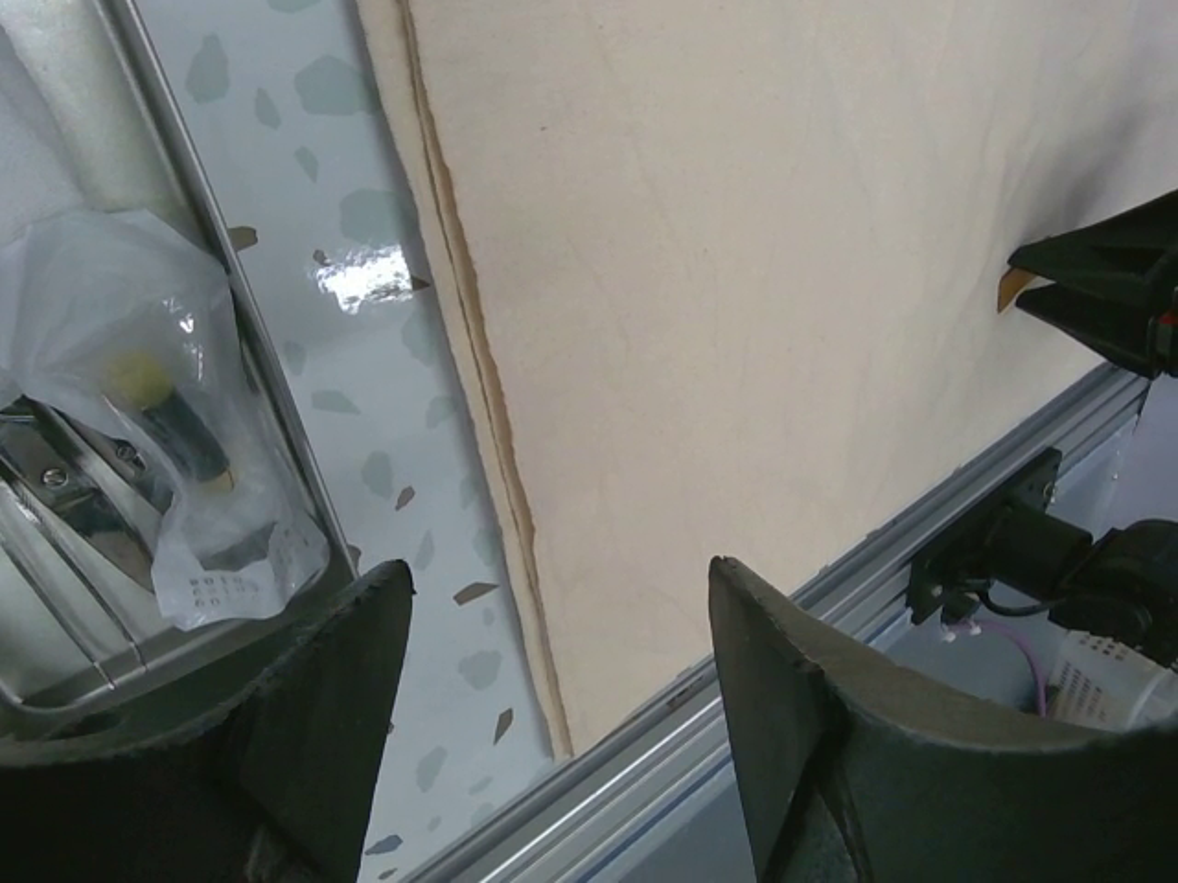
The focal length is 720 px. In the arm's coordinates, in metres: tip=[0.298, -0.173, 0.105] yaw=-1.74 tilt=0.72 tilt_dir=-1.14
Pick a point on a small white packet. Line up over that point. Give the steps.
Small white packet: pixel (116, 311)
Spot straight below the gripper: (387, 413)
Error right in the picture ≈ -0.061 m
Error up in the picture ≈ 0.046 m
Picture right, in the arm's axes = (cos(yaw), sin(yaw)) = (cos(-1.74), sin(-1.74)) = (-0.168, -0.986)
Picture up, in the arm's axes = (-sin(yaw), cos(yaw)) = (0.986, -0.168)
Move = error right × picture right + error up × picture up = -0.061 × (-0.168, -0.986) + 0.046 × (0.986, -0.168) = (0.056, 0.052) m
New position = tip + move = (0.298, -0.173) + (0.056, 0.052) = (0.354, -0.121) m
Length of the move = √(0.056² + 0.052²) = 0.076 m
Lined up already (within 0.02 m)? 0.076 ≥ 0.02, so no
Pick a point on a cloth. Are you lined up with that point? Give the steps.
Cloth: pixel (722, 229)
Spot straight below the gripper: (387, 413)
Error right in the picture ≈ 0.133 m
Error up in the picture ≈ 0.042 m
Picture right, in the arm's axes = (cos(yaw), sin(yaw)) = (cos(-1.74), sin(-1.74)) = (-0.168, -0.986)
Picture up, in the arm's axes = (-sin(yaw), cos(yaw)) = (0.986, -0.168)
Move = error right × picture right + error up × picture up = 0.133 × (-0.168, -0.986) + 0.042 × (0.986, -0.168) = (0.019, -0.138) m
New position = tip + move = (0.298, -0.173) + (0.019, -0.138) = (0.317, -0.311) m
Length of the move = √(0.019² + (-0.138)²) = 0.139 m
Lined up (within 0.02 m)? 0.139 ≥ 0.02, so no
